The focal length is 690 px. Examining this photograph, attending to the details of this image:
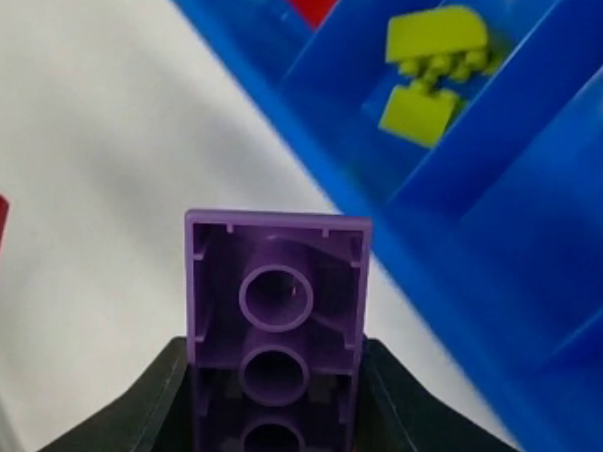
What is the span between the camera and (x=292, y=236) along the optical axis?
123 mm

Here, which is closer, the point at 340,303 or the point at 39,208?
the point at 340,303

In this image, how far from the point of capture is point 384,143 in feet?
1.046

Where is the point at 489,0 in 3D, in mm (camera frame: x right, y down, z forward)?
(83, -99, 309)

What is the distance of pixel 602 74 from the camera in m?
0.274

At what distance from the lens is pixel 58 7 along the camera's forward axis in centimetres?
56.6

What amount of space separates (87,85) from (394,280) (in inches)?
14.68

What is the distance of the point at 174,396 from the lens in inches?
4.24

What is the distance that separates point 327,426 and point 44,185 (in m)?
0.479

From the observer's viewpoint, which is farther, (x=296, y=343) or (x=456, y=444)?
(x=296, y=343)

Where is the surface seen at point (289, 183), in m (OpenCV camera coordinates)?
(-0.007, -0.023, 0.384)

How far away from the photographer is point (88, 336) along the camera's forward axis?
1.631ft

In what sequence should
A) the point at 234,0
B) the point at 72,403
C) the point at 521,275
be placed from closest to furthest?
1. the point at 521,275
2. the point at 234,0
3. the point at 72,403

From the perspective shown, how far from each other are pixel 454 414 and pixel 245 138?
32.4cm

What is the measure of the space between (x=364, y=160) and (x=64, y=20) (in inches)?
14.83

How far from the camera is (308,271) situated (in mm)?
120

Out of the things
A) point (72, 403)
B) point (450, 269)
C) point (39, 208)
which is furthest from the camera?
point (39, 208)

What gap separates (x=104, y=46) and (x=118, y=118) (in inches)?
2.45

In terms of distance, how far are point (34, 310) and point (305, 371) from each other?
0.480 m

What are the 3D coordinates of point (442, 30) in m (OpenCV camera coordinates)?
(0.057, -0.080, 0.287)

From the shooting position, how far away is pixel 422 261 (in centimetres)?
23.8

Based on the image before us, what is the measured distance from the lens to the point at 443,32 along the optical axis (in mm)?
287

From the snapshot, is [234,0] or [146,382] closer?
[146,382]
